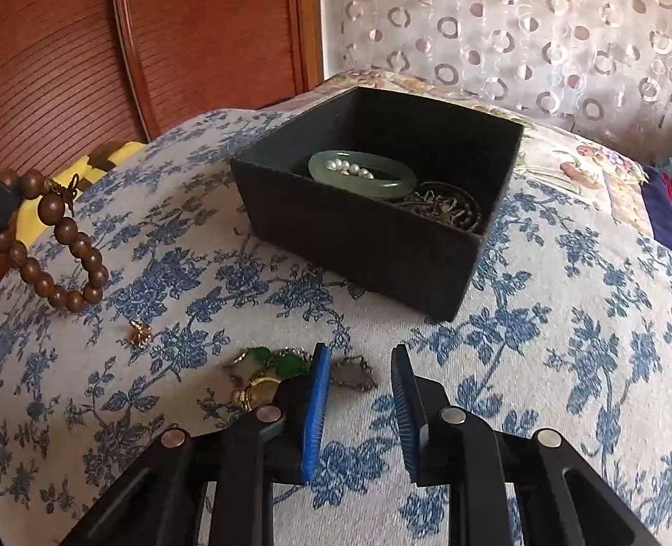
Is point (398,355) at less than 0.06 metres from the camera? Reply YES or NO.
NO
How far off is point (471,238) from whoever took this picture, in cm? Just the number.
10.0
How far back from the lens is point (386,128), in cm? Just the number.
21.5
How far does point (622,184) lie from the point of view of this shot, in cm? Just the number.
69.8
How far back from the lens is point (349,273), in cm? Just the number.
15.9
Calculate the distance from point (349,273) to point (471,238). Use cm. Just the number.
7.1
